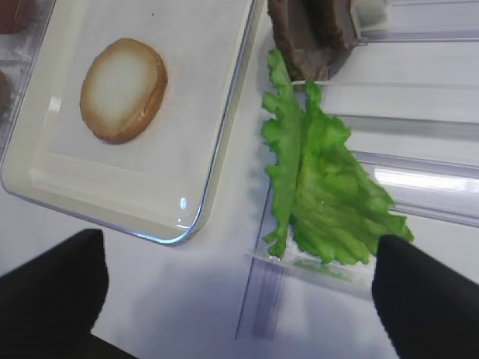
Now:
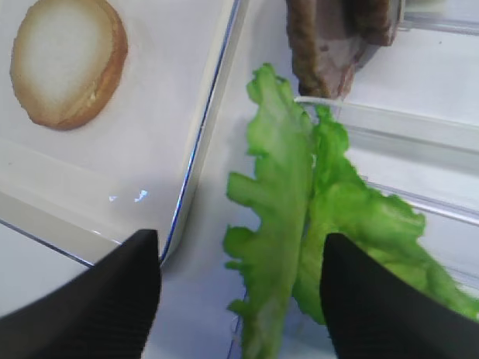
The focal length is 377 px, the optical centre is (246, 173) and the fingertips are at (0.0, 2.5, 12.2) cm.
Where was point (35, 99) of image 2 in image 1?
[98, 120]
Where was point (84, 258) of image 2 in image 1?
[145, 235]
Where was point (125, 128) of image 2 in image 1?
[166, 136]
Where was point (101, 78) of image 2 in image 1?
[148, 100]
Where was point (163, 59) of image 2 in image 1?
[193, 83]
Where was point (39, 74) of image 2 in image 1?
[102, 103]
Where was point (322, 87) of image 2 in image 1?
[301, 75]
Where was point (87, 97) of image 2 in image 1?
[138, 114]
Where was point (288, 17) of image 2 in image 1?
[273, 28]
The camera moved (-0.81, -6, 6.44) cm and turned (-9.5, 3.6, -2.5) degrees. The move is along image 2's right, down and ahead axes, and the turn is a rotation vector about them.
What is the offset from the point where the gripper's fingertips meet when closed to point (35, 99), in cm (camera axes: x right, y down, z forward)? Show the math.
In image 1: (98, 120)
Lens distortion: small
Without the rotation = (98, 120) rotated by (9.5, -3.6, 2.5) degrees = (67, 44)
Parallax in y = 44 - 99 = -55 px
Pixels from centre = 44 - 173 = -129 px
Depth = (focal length × move down - pixels from centre × move ahead) / parallax = (377 × (-6) - (-129) × 6.44) / (-55) = (-2262 - (-830.76)) / (-55) = -1431.24 / (-55) = 26.0 cm
Right of the camera ≈ -14.4 cm
Down from the camera ≈ -5.0 cm
Offset = (right, down, depth) - fingertips = (-14.4, -5.0, 26.0) - (0.0, 2.5, 12.2) = (-14.4, -7.5, 13.8) cm
Between the fingers? no
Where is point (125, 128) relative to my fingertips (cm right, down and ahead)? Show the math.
In image 1: (166, 136)
Lens distortion: small
Without the rotation = (166, 136) rotated by (9.5, -3.6, 2.5) degrees = (141, 66)
Parallax in y = 66 - 128 = -62 px
Pixels from centre = 66 - 173 = -107 px
Depth = (focal length × move down - pixels from centre × move ahead) / parallax = (377 × (-6) - (-107) × 6.44) / (-62) = (-2262 - (-689.08)) / (-62) = -1572.92 / (-62) = 25.4 cm
Right of the camera = (x - centre x) × depth / focal length = (125 - 246) × 25.4 / 377 = -8.2 cm
Down from the camera = (y - centre y) × depth / focal length = (128 - 173) × 25.4 / 377 = -3.0 cm
Offset = (right, down, depth) - fingertips = (-8.2, -3.0, 25.4) - (0.0, 2.5, 12.2) = (-8.2, -5.5, 13.2) cm
Between the fingers? no
